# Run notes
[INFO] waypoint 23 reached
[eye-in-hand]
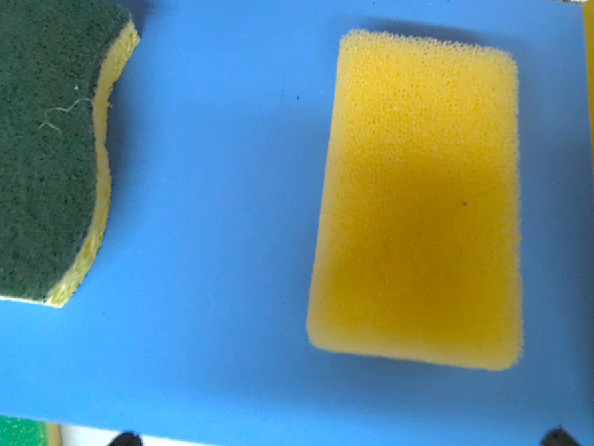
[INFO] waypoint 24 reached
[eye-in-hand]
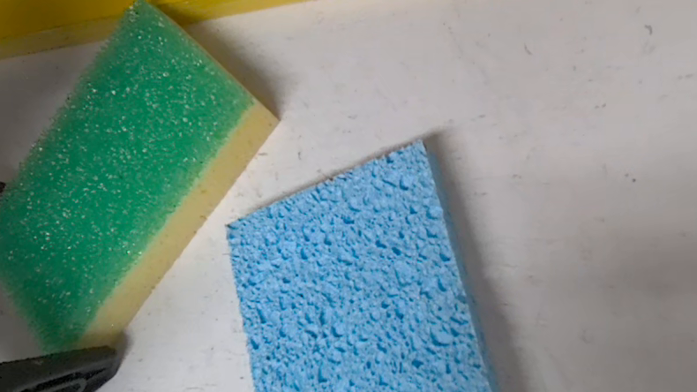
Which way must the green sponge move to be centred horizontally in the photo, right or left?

Right

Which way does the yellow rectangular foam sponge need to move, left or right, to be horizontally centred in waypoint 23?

Left

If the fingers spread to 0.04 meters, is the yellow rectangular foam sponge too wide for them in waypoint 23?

Yes

